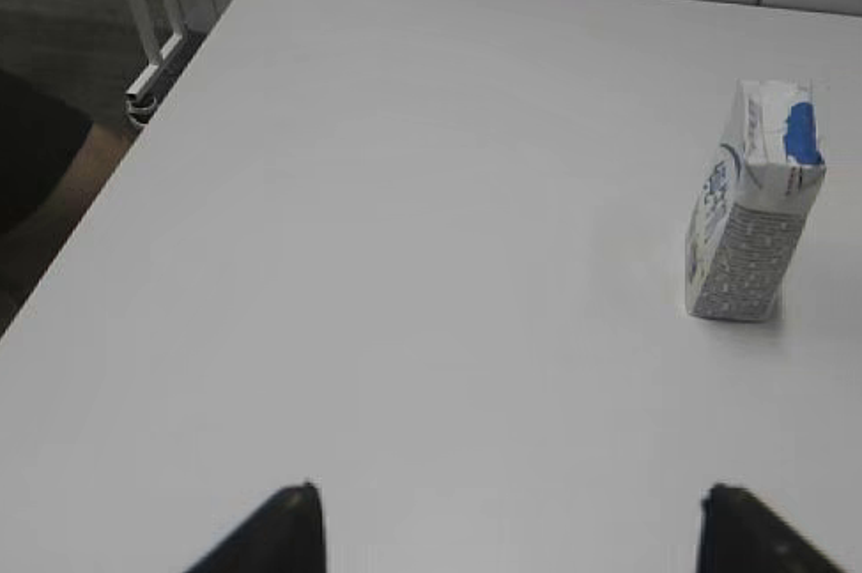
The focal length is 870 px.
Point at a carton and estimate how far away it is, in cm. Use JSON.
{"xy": [751, 207], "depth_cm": 38.9}
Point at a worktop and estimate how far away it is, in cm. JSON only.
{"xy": [422, 241], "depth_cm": 48.0}
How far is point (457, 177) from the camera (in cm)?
51.6
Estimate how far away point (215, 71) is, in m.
0.57
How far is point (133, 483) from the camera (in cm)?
37.6
